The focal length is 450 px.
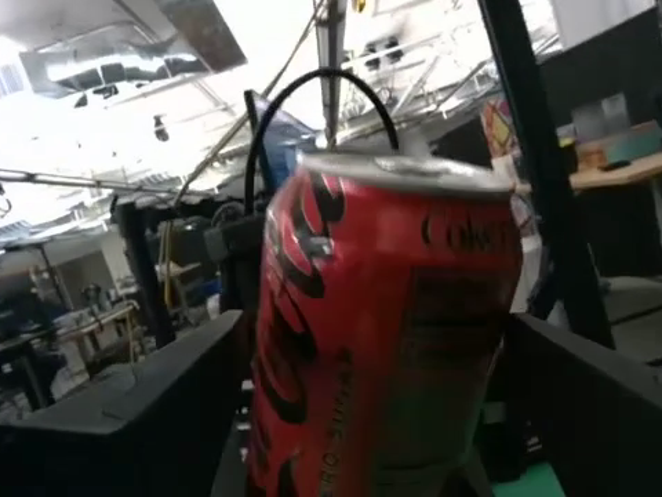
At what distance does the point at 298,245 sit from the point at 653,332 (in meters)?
2.958

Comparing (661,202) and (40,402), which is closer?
(661,202)

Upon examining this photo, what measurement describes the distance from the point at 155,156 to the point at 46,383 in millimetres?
2268

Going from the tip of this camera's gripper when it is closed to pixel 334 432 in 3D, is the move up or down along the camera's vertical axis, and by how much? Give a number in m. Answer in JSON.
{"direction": "down", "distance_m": 0.020}

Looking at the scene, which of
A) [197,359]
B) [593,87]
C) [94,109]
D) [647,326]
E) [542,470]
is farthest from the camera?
[94,109]

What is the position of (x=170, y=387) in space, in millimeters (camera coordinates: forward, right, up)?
(68, -24, -21)

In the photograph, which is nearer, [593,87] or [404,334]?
[404,334]

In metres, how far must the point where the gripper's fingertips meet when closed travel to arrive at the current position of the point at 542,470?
0.551

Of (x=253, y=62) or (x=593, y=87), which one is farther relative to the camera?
(x=253, y=62)

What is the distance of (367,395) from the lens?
0.303ft

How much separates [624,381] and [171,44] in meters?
3.859

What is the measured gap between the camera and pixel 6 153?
3804mm

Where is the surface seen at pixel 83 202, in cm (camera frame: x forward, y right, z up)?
(451.9, -250.2, 46.5)

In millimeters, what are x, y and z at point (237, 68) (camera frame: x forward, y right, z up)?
(3905, -812, 1568)

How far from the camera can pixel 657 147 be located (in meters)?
2.116

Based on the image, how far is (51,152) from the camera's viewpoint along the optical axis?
3.989m

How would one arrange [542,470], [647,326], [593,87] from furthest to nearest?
1. [593,87]
2. [647,326]
3. [542,470]

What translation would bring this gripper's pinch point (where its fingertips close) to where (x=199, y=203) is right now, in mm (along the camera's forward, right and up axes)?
(982, -332, 129)

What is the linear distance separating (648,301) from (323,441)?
335.9 cm

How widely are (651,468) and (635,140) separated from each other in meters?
2.584

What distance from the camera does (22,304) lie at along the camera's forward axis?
3.609 meters

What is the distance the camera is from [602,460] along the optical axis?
7.3cm

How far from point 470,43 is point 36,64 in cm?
356.7

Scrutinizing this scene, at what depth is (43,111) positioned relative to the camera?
11.459 ft

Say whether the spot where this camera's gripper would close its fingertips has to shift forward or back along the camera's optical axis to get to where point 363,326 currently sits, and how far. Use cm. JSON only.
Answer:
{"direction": "back", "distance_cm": 2.1}

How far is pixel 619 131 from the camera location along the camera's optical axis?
2250 millimetres

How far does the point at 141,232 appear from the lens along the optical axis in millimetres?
1021
